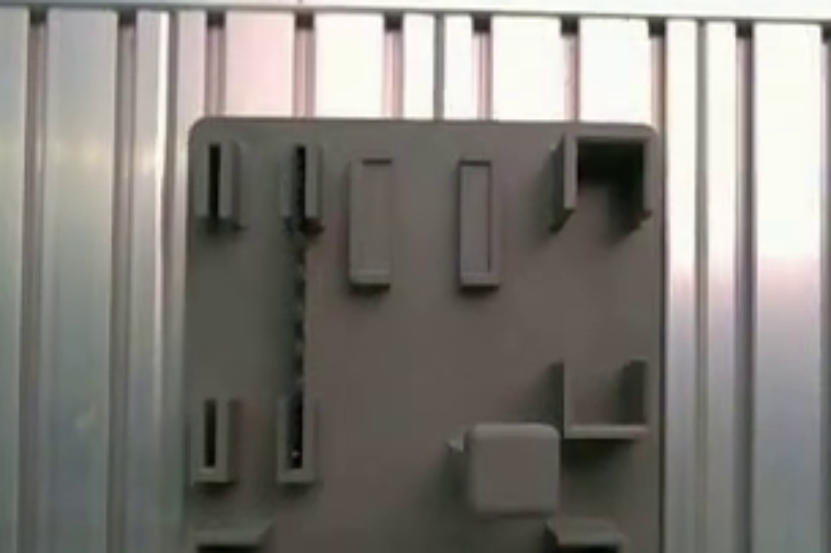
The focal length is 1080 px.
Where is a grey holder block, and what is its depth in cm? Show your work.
Location: (505, 456)
Edges: (464, 469), (559, 469)
Apparent size = 559 − 464 = 95 px
Actual size ≈ 3.0 cm
Distance = focal length × actual size / apparent size = 1080 × 3.0 / 95 = 34.1 cm
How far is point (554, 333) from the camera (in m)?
0.469
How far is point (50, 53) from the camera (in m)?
0.473
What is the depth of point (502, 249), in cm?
46.6
